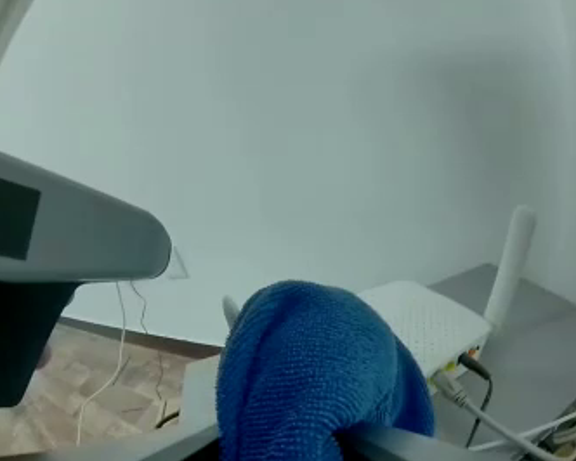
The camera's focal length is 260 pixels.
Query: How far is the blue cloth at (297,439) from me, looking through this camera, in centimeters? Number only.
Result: 6.1
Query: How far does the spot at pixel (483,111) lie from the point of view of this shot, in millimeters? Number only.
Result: 317
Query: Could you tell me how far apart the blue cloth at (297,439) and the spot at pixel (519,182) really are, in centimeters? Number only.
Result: 45.0
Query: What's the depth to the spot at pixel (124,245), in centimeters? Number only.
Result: 7.9
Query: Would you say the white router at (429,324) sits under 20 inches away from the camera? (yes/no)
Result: yes
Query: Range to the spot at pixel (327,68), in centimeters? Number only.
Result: 37.7
